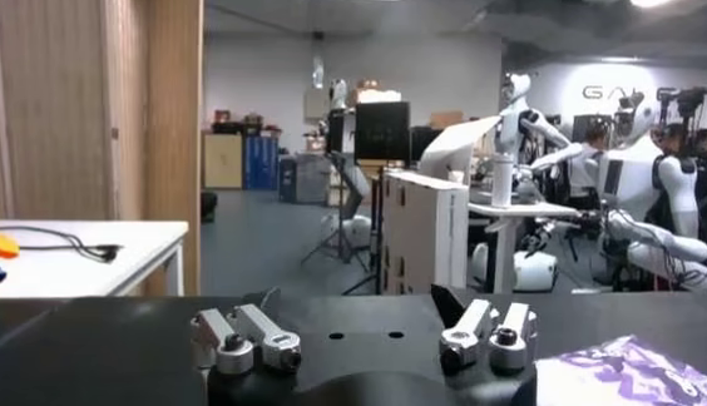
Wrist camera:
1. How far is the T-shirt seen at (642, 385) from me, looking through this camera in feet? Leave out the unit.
1.2
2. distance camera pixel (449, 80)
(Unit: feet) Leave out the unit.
22.5
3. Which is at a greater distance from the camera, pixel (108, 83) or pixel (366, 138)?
pixel (366, 138)
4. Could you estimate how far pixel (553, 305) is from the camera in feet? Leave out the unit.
2.1
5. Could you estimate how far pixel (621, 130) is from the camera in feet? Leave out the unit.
6.3
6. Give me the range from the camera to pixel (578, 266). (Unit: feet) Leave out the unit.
11.3
